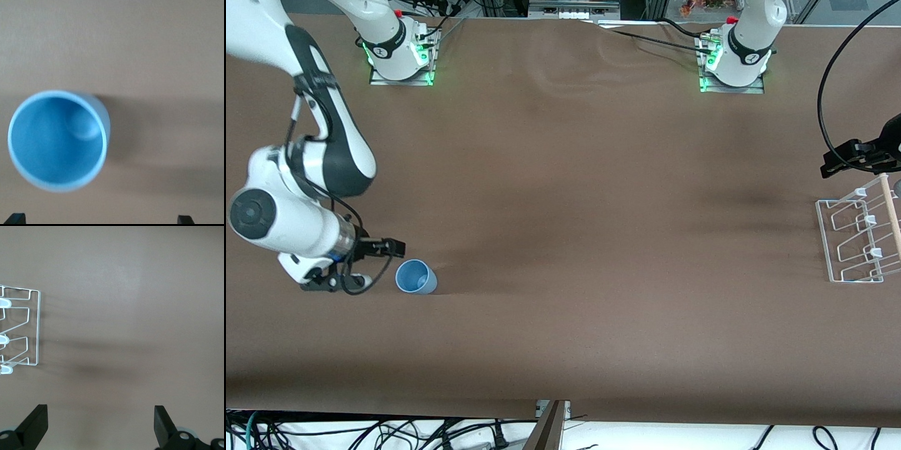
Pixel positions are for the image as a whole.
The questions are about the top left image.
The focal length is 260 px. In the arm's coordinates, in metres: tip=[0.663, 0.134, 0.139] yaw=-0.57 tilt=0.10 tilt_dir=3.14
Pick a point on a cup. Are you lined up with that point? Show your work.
Cup: pixel (58, 140)
Going straight down, the gripper lands at: (121, 155)
Error right in the picture ≈ -0.065 m
Error up in the picture ≈ 0.025 m
Picture right, in the arm's axes = (cos(yaw), sin(yaw)) = (cos(-0.57), sin(-0.57)) = (0.842, -0.540)
Picture up, in the arm's axes = (-sin(yaw), cos(yaw)) = (0.540, 0.842)
Move = error right × picture right + error up × picture up = -0.065 × (0.842, -0.540) + 0.025 × (0.540, 0.842) = (-0.041, 0.056) m
New position = tip + move = (0.663, 0.134) + (-0.041, 0.056) = (0.622, 0.190) m
Length of the move = √((-0.041)² + 0.056²) = 0.069 m
Lined up (within 0.02 m)? 0.069 ≥ 0.02, so no
